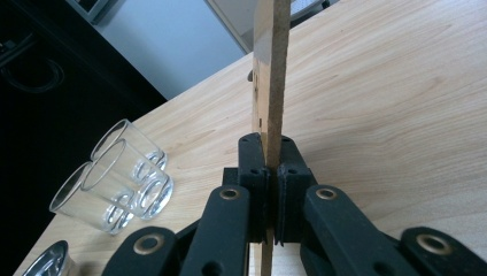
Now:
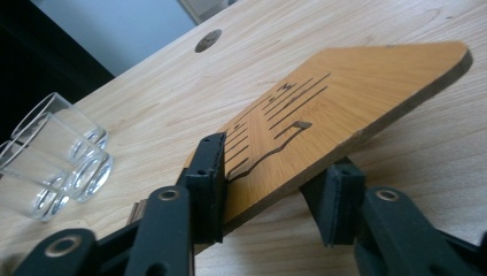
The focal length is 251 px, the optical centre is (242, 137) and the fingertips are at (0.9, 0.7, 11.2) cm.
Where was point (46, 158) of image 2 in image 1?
[111, 174]
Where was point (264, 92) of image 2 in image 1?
[324, 128]
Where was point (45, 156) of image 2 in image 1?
[110, 173]
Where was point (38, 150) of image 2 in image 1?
[103, 166]
